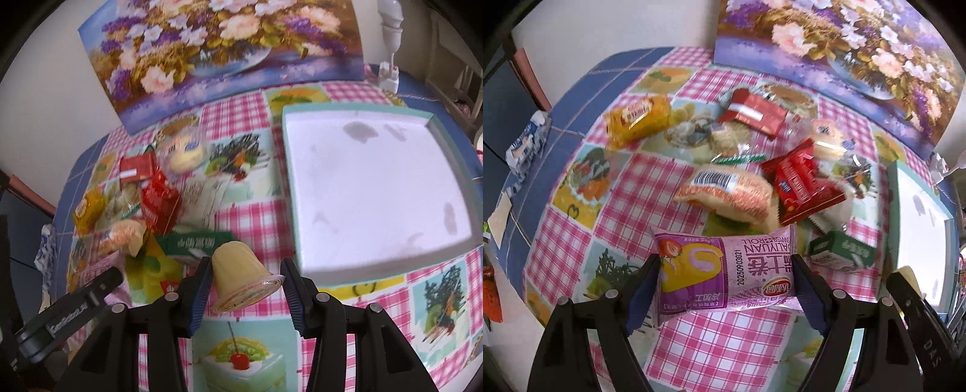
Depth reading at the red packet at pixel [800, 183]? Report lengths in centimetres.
16.8

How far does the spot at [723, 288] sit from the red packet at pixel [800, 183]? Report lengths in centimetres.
12.7

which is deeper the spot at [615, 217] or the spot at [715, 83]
spot at [715, 83]

